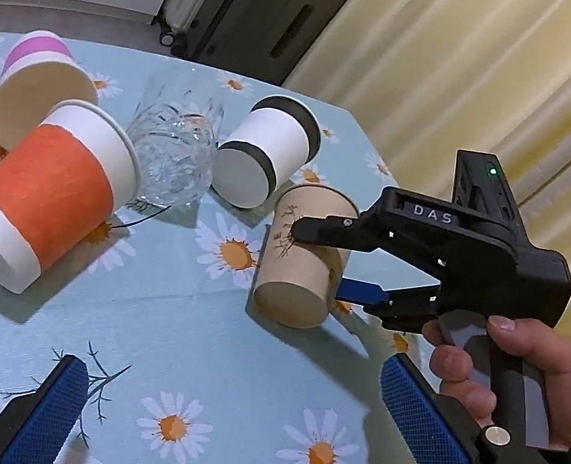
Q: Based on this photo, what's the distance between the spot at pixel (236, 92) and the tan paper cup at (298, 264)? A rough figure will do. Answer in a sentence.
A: Measured point to point, the spot at pixel (236, 92) and the tan paper cup at (298, 264) are 28 centimetres apart.
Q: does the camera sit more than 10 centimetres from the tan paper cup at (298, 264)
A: Yes
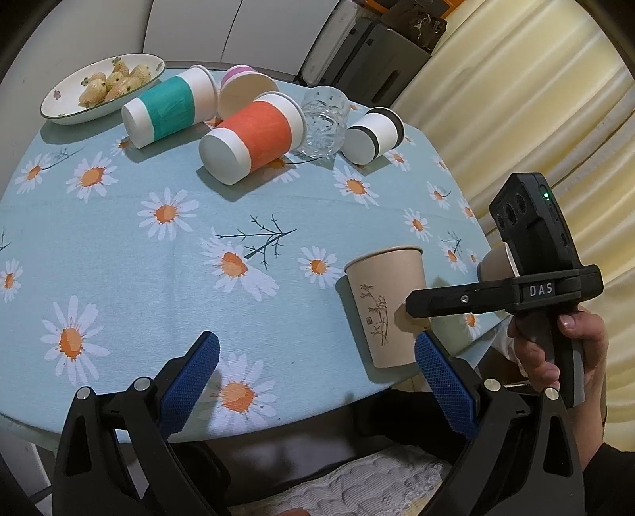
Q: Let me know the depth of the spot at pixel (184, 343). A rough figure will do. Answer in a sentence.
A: The distance between the lens and the spot at pixel (184, 343) is 14 centimetres.
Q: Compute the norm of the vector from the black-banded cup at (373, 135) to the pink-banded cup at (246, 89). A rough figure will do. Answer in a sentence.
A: In the real scene, the black-banded cup at (373, 135) and the pink-banded cup at (246, 89) are separated by 17 centimetres, point to point.
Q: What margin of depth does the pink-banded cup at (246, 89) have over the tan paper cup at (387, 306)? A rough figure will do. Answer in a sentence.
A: How much farther the pink-banded cup at (246, 89) is than the tan paper cup at (387, 306) from the camera: 4 centimetres.
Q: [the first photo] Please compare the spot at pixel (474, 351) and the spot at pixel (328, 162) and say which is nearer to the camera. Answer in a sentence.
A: Between the spot at pixel (474, 351) and the spot at pixel (328, 162), the one closer to the camera is the spot at pixel (474, 351).
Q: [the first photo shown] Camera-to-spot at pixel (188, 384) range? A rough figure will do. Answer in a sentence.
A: The distance from the camera to the spot at pixel (188, 384) is 19 centimetres.
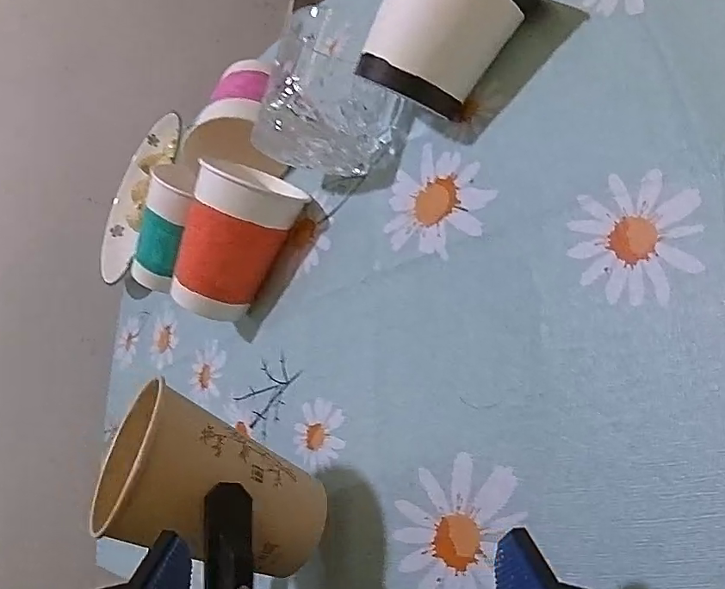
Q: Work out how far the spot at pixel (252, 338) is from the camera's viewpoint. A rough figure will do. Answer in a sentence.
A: The estimated depth of the spot at pixel (252, 338) from the camera is 34 centimetres.
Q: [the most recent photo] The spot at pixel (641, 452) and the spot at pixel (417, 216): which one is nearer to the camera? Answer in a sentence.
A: Looking at the spot at pixel (641, 452) and the spot at pixel (417, 216), the camera sits closer to the spot at pixel (641, 452).
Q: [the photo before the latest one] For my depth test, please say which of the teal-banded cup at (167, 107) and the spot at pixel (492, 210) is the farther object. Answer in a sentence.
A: As for the teal-banded cup at (167, 107) and the spot at pixel (492, 210), the farther away is the spot at pixel (492, 210).
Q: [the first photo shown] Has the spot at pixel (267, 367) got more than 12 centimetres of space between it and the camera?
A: Yes
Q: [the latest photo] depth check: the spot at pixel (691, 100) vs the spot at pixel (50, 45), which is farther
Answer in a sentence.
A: Comparing the spot at pixel (691, 100) with the spot at pixel (50, 45), the object at greater depth is the spot at pixel (50, 45).
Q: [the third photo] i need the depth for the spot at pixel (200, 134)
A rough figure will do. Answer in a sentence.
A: The estimated depth of the spot at pixel (200, 134) from the camera is 34 centimetres.
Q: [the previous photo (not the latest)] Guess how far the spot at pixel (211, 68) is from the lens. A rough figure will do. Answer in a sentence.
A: Looking through the camera, the spot at pixel (211, 68) is about 100 centimetres away.
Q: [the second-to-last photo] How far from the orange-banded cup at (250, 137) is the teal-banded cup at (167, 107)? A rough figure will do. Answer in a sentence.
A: The vector from the teal-banded cup at (167, 107) to the orange-banded cup at (250, 137) has a length of 10 centimetres.
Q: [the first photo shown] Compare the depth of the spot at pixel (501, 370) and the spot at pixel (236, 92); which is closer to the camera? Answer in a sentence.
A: Of the spot at pixel (501, 370) and the spot at pixel (236, 92), nearest the camera position is the spot at pixel (501, 370).
